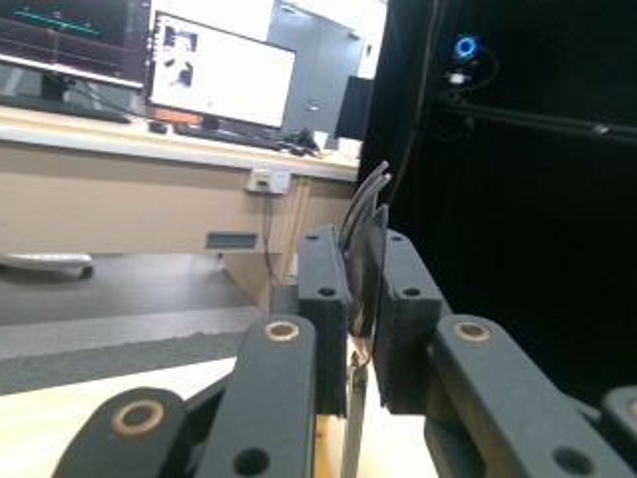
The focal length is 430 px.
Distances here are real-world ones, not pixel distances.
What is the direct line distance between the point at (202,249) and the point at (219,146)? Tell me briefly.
roughly 0.39 m
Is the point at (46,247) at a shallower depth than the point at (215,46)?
yes
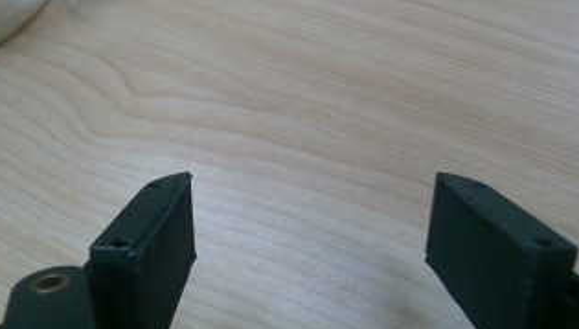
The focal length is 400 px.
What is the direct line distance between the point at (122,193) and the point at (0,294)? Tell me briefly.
roughly 0.05 m
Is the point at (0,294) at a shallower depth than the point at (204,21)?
yes
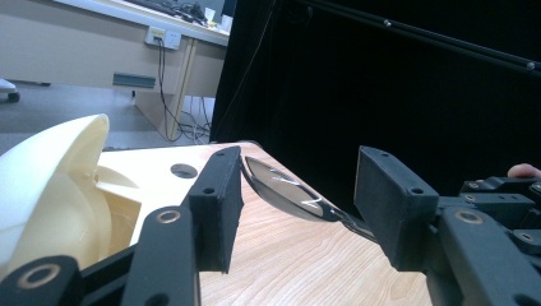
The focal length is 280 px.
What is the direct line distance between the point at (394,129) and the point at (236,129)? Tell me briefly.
roughly 0.85 m
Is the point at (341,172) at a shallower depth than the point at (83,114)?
yes
